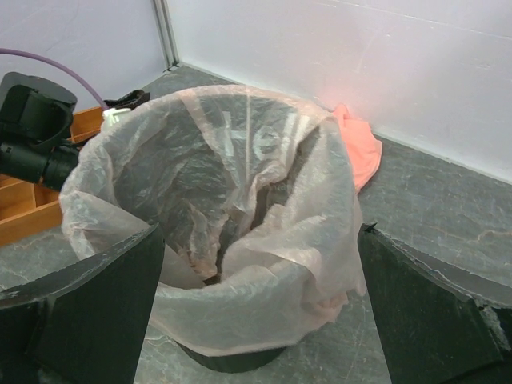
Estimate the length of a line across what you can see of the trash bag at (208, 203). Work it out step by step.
True span ≈ 24.4 cm
Edge pixels: (189, 90), (234, 354)
Span in pixels = √((234 − 189)² + (354 − 90)²) = 268 px
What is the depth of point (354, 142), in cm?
71.0
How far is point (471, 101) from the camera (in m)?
0.622
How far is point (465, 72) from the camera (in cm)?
59.9
